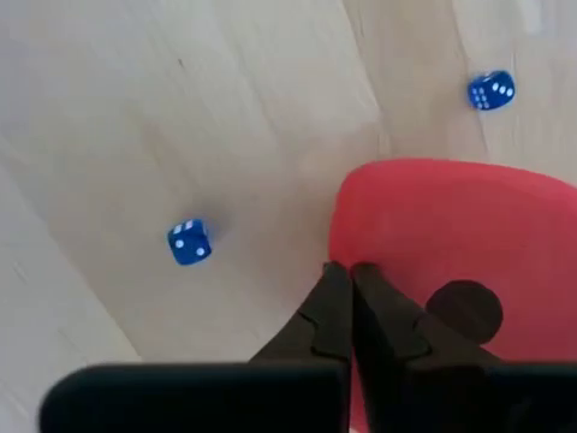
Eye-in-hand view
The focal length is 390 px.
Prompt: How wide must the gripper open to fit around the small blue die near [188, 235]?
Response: 1.5 cm

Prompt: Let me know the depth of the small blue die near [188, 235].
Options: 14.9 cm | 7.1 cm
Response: 14.9 cm

